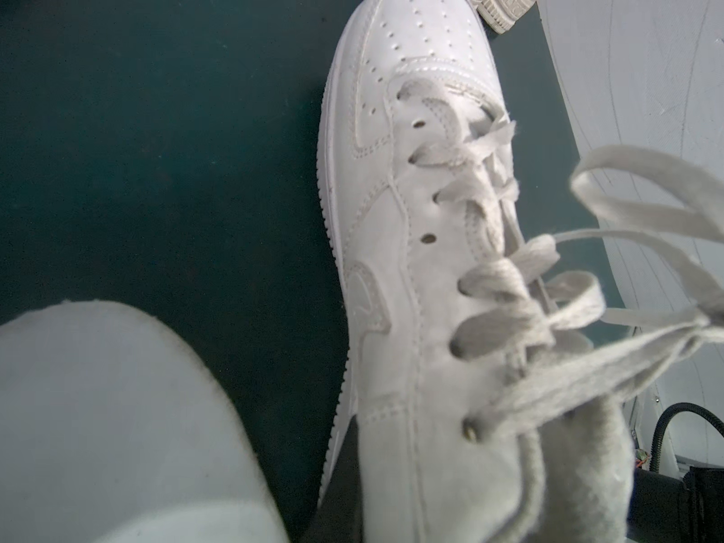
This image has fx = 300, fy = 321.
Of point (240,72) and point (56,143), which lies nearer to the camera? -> Point (56,143).
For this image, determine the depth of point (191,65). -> 5.1 inches.
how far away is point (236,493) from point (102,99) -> 5.5 inches.
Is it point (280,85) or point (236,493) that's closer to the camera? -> Point (236,493).
